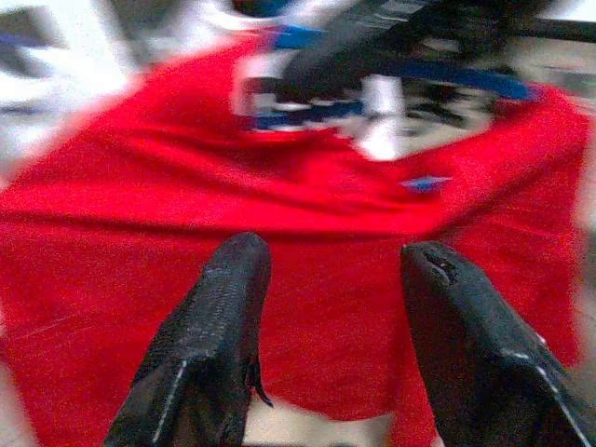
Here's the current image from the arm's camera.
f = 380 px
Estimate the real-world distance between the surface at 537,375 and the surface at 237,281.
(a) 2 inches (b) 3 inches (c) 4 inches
(a)
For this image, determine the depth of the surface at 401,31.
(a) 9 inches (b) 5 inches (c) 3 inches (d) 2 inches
(b)
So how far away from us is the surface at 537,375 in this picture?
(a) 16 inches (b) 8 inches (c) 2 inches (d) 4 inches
(c)
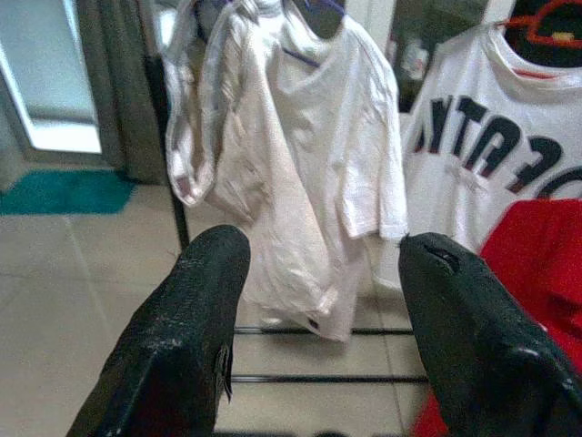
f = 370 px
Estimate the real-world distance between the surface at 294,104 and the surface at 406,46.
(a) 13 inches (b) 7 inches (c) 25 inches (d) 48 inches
(c)
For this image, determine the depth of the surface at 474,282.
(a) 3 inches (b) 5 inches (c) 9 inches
(a)
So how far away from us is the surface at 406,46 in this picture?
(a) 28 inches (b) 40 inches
(b)
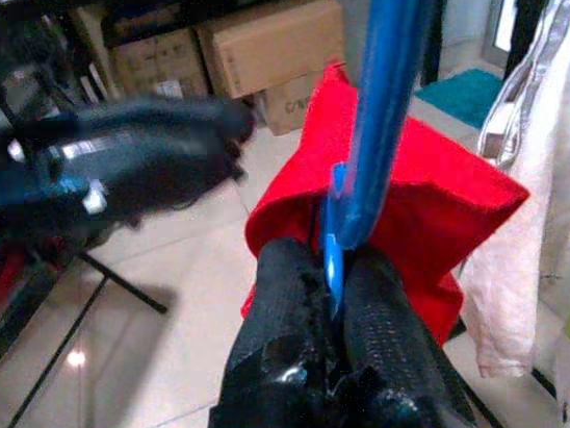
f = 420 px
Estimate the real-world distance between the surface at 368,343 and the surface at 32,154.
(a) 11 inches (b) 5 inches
(b)
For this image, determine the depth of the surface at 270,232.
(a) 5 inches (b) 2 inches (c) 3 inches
(a)
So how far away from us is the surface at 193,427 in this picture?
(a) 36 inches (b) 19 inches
(a)
